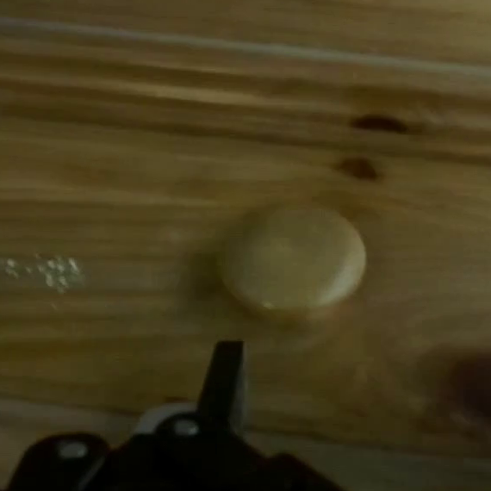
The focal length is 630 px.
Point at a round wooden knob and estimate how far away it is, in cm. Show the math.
Pixel: (294, 258)
Endpoints: (215, 264), (366, 264)
Apparent size = 366 - 215 = 151 px
Physical size ≈ 4.6 cm
Depth = focal length · physical size / apparent size = 630 · 4.6 / 151 = 19.2 cm
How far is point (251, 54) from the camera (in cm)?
27.3
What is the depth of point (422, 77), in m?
0.265
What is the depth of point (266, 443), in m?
0.170
